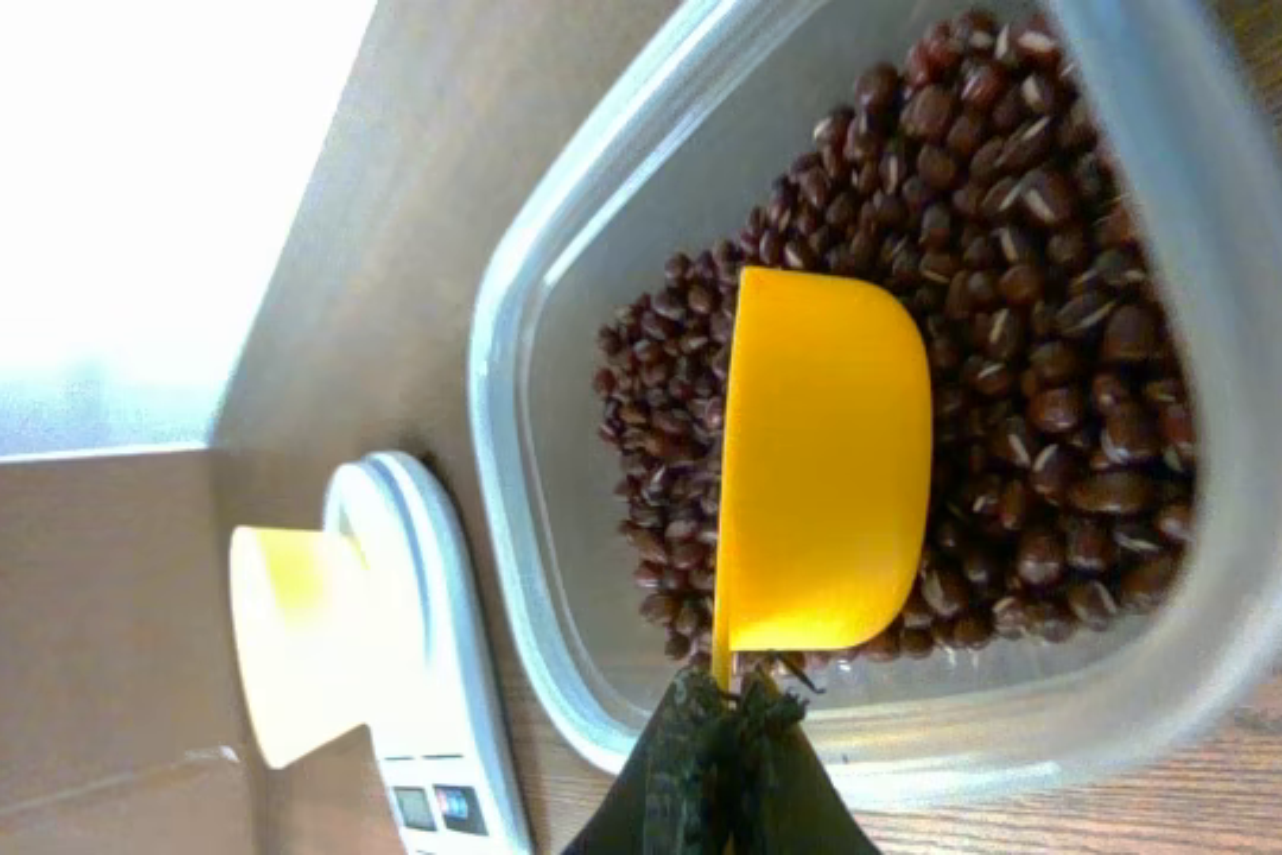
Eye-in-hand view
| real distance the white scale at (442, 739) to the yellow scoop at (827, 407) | 34.2 cm |
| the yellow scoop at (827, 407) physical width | 3.0 cm |
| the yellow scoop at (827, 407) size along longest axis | 5.6 cm |
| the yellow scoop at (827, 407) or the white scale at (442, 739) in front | The yellow scoop |
